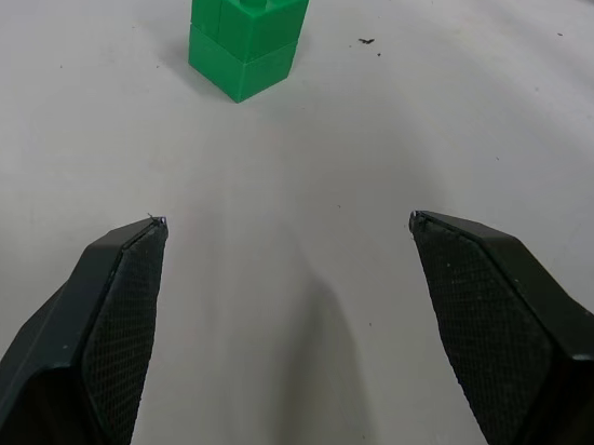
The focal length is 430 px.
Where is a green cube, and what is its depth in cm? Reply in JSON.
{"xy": [247, 32], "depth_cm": 15.7}
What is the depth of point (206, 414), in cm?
10.4
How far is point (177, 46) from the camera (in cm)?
20.2
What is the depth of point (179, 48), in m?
0.202
